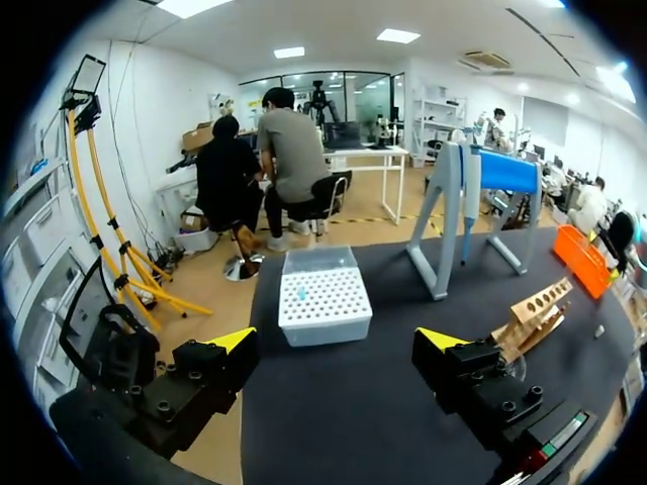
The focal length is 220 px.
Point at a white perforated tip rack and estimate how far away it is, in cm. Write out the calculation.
Position in the image: (325, 307)
Edges: (279, 312), (369, 302)
Size in the image = √((369 - 279)² + (312 - 302)²) = 91 px
Physical size ≈ 13.1 cm
Depth = focal length · physical size / size in the image = 220 · 13.1 / 91 = 31.7 cm
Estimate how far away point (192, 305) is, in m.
1.150
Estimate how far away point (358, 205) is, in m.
2.439
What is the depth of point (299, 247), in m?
1.836
